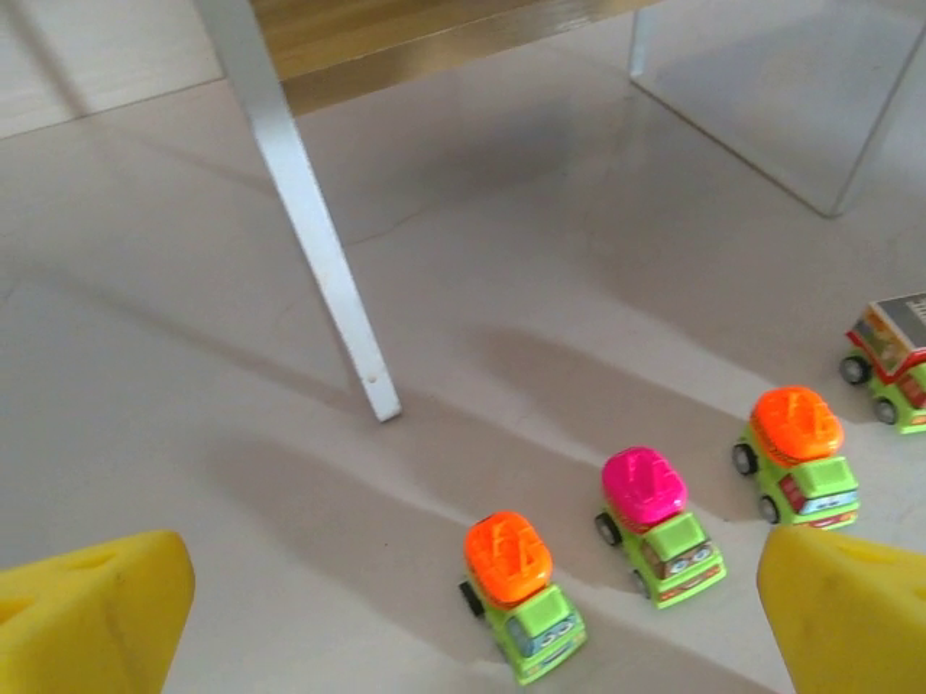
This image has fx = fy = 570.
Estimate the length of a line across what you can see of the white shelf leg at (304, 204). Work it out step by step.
Physical size ≈ 1.2 cm
Edge pixels: (287, 212), (323, 197)
Apparent size = √((323 - 287)² + (212 - 197)²) = 39 px
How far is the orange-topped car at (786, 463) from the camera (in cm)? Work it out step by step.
Physical size ≈ 3.7 cm
Edge pixels: (745, 475), (840, 448)
Apparent size = √((840 - 745)² + (475 - 448)²) = 99 px
Distance from the camera = focal length · physical size / apparent size = 570 · 3.7 / 99 = 21.3 cm
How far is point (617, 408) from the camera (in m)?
0.26
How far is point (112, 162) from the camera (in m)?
0.45
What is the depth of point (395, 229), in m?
0.36
